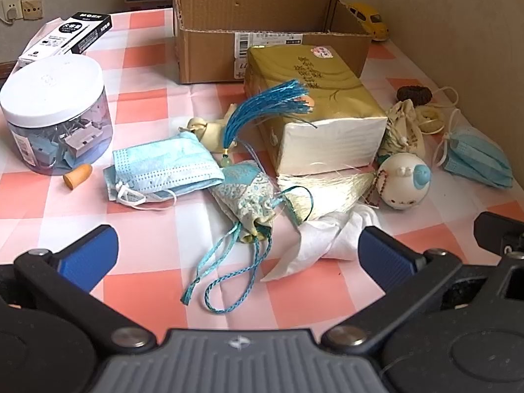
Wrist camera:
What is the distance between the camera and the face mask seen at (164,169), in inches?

11.1 inches

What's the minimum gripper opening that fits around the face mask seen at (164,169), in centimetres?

4.8 centimetres

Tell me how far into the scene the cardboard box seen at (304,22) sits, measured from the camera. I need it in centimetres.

53.0 centimetres

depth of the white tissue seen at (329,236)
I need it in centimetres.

23.5 centimetres

